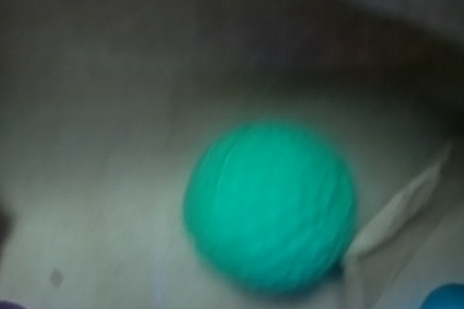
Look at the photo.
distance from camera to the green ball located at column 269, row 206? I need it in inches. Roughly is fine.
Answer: About 4in from the camera.
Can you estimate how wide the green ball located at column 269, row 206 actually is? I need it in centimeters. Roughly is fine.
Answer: It's about 4cm across.
